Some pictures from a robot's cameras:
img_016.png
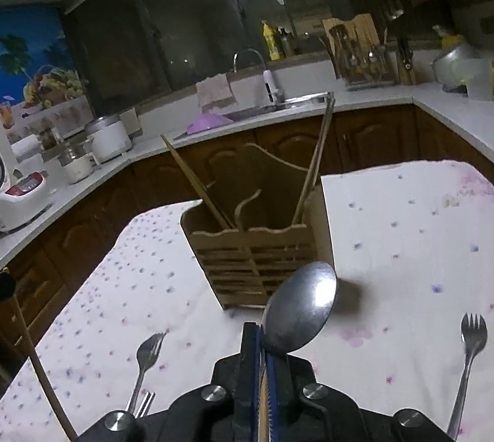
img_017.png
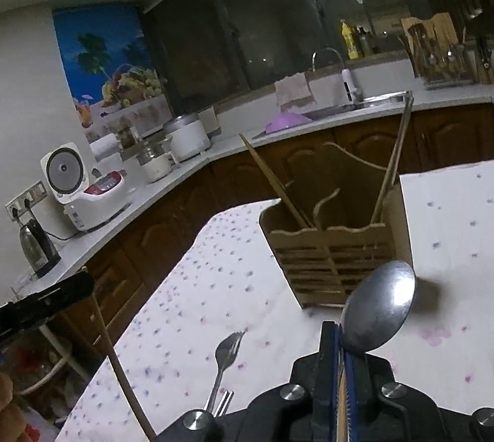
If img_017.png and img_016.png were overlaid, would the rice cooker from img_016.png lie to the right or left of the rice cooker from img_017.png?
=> left
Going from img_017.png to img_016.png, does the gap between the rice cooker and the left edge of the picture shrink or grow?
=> shrink
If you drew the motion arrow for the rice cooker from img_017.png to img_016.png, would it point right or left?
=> left
